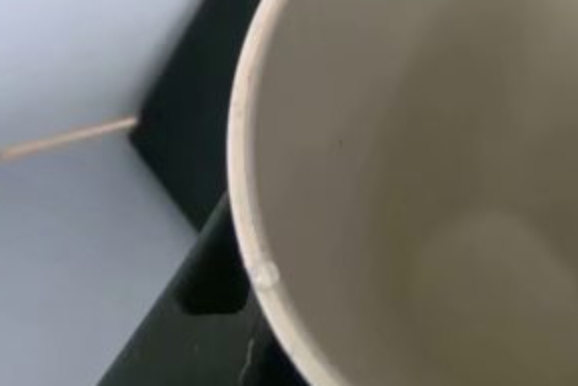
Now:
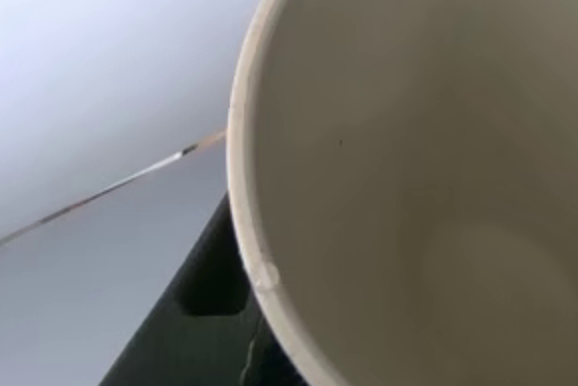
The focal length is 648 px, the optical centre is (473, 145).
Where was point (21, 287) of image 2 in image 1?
out of view
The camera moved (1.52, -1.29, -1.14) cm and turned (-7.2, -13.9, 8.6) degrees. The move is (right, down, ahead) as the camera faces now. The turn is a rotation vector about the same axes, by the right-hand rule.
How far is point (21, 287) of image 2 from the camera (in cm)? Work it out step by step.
Match in image 1: out of view, so can't triangulate
Depth ≈ 37.0 cm
